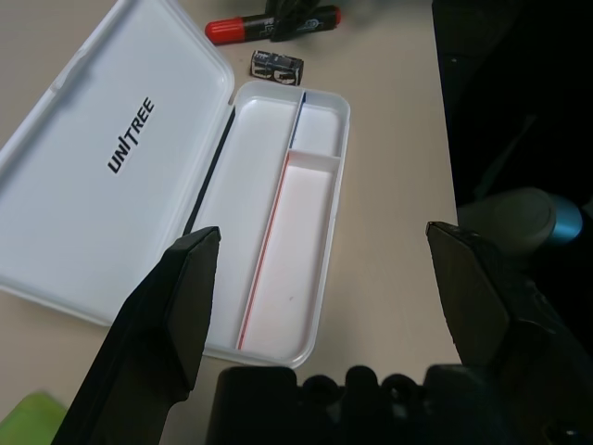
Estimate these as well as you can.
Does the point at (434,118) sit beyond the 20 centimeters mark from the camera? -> yes
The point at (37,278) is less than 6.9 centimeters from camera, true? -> no
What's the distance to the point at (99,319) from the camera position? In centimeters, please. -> 17.2
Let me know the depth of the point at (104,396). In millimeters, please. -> 63
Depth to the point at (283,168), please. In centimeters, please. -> 24.7
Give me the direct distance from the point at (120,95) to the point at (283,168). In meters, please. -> 0.105
